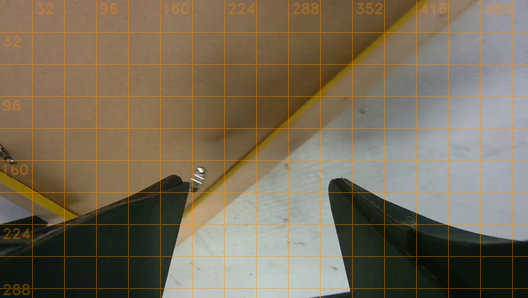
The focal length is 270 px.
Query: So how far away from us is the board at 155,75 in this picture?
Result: roughly 153 mm
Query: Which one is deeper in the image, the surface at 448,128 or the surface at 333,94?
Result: the surface at 448,128
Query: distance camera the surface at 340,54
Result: roughly 138 mm
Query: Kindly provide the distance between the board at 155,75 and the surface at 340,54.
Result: roughly 102 mm
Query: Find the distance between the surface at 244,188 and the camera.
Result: roughly 177 mm
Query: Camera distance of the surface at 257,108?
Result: roughly 158 mm
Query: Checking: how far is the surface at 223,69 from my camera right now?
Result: roughly 148 mm
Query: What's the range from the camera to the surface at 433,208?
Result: roughly 194 mm
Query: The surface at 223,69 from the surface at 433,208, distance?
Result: roughly 175 mm
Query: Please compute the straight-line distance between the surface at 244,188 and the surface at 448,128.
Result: roughly 131 mm
